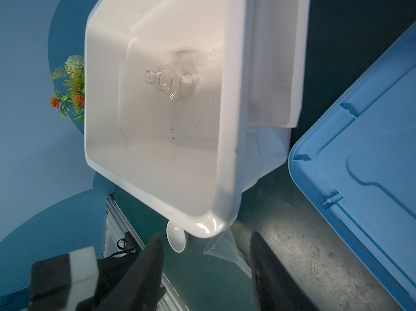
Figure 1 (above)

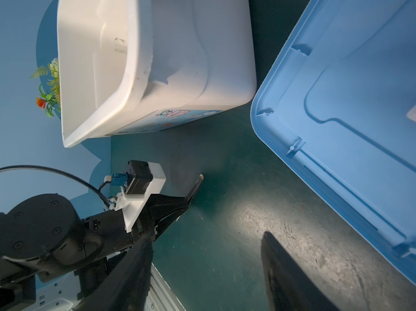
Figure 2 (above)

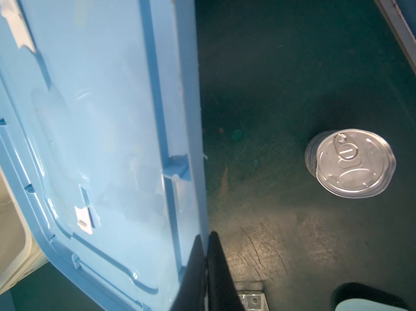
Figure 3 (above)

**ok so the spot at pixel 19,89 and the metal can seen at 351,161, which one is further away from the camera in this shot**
the metal can seen at 351,161

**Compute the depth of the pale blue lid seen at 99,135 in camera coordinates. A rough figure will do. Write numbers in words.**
one hundred eleven millimetres

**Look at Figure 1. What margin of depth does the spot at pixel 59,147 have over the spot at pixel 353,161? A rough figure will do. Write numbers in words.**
three hundred eighty-four millimetres

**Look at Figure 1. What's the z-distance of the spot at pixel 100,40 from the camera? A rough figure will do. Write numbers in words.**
two hundred ninety-one millimetres

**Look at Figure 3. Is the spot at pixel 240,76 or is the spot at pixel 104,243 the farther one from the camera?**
the spot at pixel 240,76

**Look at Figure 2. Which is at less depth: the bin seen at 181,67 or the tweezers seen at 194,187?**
the bin

